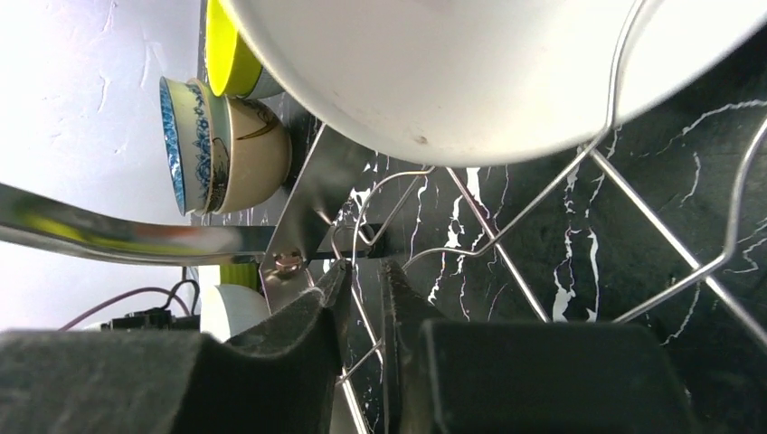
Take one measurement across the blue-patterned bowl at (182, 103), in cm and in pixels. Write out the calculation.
Real size ≈ 10.2 cm
Edges: (181, 82), (196, 210)
Size in pixels = √((196 − 181)² + (210 − 82)²) = 129 px
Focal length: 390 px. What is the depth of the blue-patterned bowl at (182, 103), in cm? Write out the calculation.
Distance from the camera = focal length × real size / size in pixels = 390 × 10.2 / 129 = 30.8 cm
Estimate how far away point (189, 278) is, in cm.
74.9
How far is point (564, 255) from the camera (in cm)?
15.8
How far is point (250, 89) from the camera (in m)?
0.285
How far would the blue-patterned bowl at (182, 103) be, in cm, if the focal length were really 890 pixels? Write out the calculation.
Distance from the camera = focal length × real size / size in pixels = 890 × 10.2 / 129 = 70.4 cm
